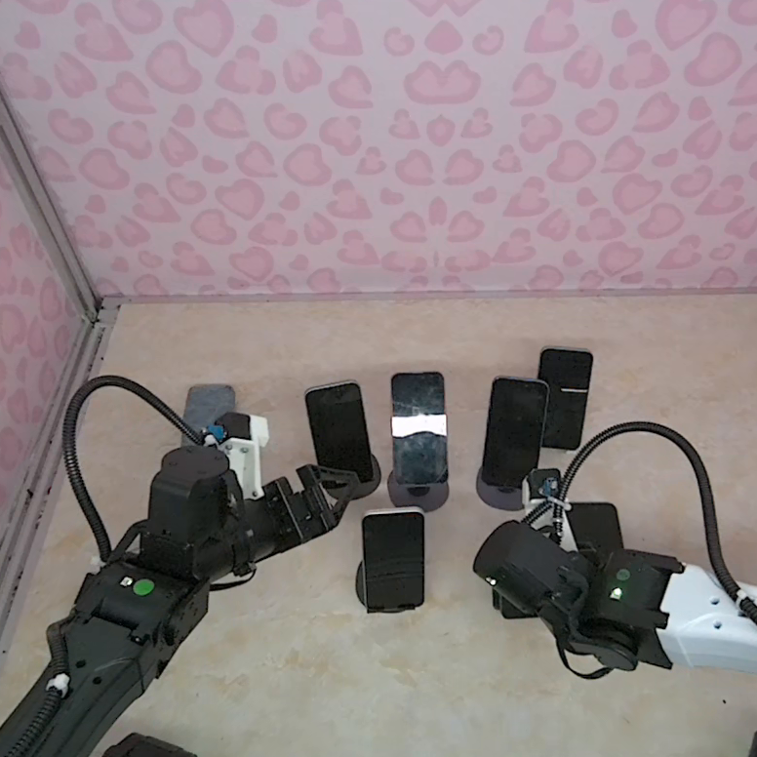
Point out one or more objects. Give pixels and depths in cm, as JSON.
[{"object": "blue-edged black phone", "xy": [514, 442], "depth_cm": 91.6}, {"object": "black front phone stand", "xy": [373, 608], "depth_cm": 86.0}, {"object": "phone on left rear stand", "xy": [338, 417], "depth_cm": 91.3}, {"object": "purple-edged phone with glare", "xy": [419, 421], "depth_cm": 94.2}]
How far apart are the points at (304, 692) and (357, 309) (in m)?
0.60
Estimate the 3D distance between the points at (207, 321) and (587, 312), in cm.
63.3
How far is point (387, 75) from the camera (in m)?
0.97
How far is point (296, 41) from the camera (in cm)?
93.7
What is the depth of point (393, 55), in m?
0.95
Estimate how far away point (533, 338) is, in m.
1.18
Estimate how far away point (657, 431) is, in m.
0.69
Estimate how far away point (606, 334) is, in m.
1.18
